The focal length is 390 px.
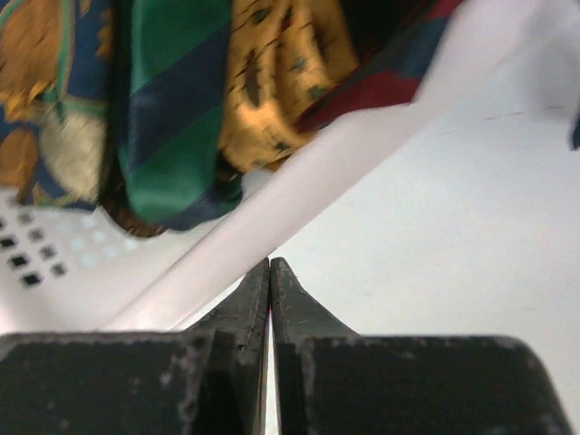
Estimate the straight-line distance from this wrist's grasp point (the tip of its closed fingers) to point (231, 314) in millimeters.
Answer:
60

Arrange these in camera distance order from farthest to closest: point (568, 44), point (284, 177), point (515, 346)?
point (568, 44) > point (284, 177) > point (515, 346)

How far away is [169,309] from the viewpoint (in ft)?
0.456

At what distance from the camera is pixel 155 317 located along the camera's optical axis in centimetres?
14.1

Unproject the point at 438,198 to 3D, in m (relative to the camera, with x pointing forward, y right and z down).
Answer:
(0.201, 0.075, -0.010)

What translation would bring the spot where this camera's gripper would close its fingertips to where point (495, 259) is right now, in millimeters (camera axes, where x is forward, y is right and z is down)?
(47, 109, 3)

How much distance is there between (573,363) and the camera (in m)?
0.190

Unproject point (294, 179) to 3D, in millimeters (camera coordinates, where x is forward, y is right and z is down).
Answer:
(128, 1, -12)

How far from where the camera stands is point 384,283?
0.211m

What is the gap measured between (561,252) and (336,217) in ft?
0.351

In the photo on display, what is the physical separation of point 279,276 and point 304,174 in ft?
0.111

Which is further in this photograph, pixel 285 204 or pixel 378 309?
pixel 378 309

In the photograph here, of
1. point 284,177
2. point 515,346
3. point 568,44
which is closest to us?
point 515,346

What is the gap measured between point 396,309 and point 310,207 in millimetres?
108

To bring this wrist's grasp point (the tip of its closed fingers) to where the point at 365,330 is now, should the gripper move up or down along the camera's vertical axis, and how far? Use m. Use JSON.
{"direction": "down", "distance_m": 0.044}

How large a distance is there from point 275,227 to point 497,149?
0.127 m

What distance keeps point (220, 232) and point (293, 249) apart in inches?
3.71

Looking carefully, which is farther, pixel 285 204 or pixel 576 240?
pixel 576 240

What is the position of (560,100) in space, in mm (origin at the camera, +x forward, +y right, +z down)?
(184, 124, -54)

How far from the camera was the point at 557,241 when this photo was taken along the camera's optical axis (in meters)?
0.188

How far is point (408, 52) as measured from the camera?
0.381 feet

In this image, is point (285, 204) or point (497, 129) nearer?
point (285, 204)

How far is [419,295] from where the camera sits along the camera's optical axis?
207 millimetres

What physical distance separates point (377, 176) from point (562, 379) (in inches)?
5.18

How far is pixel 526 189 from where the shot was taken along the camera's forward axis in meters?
0.190

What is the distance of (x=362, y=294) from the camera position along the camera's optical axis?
215 mm

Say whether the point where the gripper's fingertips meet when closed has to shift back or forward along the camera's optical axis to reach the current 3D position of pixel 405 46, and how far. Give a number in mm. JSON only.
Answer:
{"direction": "back", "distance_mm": 33}
